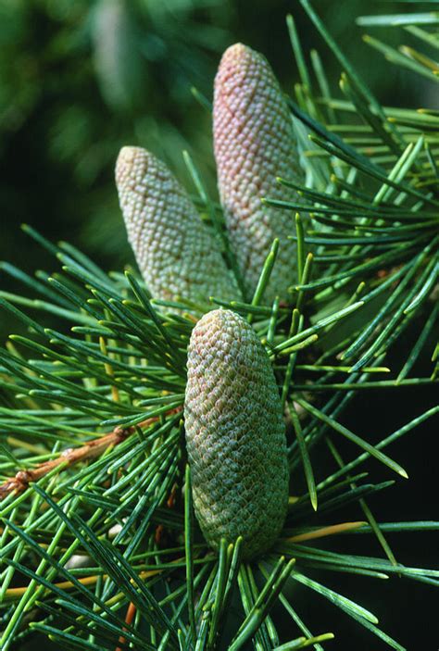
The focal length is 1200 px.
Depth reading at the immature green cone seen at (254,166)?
7.4 inches.

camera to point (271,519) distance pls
6.5 inches.

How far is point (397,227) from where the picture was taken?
7.5 inches.

